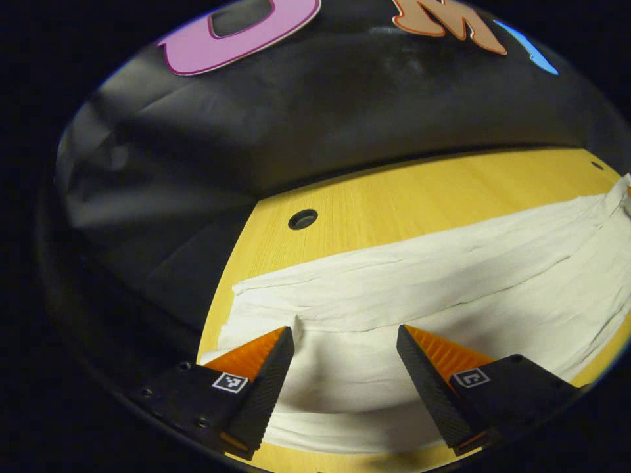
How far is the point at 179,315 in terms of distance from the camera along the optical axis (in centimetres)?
48.3

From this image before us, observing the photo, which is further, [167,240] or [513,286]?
[167,240]

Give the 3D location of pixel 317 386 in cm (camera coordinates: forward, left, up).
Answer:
(13.1, 0.4, -13.9)

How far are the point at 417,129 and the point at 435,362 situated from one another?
400mm

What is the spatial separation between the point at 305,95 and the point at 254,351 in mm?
367

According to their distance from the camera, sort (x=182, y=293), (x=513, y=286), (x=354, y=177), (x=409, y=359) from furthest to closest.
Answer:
(x=182, y=293)
(x=354, y=177)
(x=513, y=286)
(x=409, y=359)

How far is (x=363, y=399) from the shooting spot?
11.0 cm

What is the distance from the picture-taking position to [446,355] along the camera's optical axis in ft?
0.27

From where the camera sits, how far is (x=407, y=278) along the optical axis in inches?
7.55

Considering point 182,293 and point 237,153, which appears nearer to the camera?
point 237,153

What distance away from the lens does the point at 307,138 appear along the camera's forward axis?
33.4 centimetres

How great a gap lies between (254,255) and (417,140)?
37.8cm

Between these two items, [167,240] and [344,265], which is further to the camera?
[167,240]

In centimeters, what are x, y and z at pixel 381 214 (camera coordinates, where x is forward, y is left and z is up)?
(29.8, -9.7, 3.8)

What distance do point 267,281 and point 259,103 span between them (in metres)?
0.31

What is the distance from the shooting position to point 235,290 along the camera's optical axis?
0.27 meters

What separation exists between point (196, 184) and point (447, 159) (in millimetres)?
531

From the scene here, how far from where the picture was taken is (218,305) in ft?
0.89

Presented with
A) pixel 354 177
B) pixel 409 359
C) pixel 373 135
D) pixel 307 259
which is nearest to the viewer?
pixel 409 359

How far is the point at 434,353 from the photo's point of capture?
88 millimetres

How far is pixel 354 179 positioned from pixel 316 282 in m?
0.27

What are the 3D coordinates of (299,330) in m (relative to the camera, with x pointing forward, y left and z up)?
(0.181, 0.018, -0.101)

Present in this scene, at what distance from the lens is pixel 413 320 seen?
15.1cm
